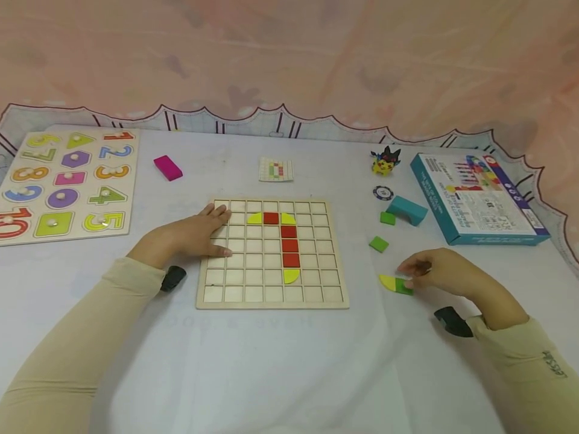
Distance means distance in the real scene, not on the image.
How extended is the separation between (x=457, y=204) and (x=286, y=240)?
32.2cm

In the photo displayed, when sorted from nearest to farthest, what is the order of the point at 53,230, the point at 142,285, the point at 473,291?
the point at 142,285 < the point at 473,291 < the point at 53,230

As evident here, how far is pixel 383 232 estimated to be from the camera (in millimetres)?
531

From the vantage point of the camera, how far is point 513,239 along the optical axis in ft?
1.744

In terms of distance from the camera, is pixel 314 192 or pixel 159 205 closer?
pixel 159 205

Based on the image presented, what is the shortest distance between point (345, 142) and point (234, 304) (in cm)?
47.2

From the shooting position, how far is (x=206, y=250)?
0.412 m

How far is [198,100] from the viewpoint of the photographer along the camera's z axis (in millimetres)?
558

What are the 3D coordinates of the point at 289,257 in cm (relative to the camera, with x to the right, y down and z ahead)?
(-0.2, 7.3, 46.9)

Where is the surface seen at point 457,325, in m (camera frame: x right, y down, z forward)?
(0.220, 0.158, 0.401)

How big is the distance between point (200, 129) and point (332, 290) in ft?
1.505

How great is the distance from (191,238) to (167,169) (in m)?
0.227

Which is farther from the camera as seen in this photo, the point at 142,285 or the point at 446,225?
the point at 446,225

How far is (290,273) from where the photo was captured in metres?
0.452

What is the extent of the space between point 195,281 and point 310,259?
182 millimetres

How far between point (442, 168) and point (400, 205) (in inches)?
5.64

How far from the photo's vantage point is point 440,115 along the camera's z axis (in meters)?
0.627

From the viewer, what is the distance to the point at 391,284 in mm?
468

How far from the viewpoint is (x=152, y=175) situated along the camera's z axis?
0.537 meters

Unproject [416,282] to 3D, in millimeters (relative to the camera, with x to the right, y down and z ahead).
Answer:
(185, 106, 441)

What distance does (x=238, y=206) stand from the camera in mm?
517

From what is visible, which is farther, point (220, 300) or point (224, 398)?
point (220, 300)

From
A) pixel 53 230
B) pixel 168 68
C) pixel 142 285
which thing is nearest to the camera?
pixel 142 285
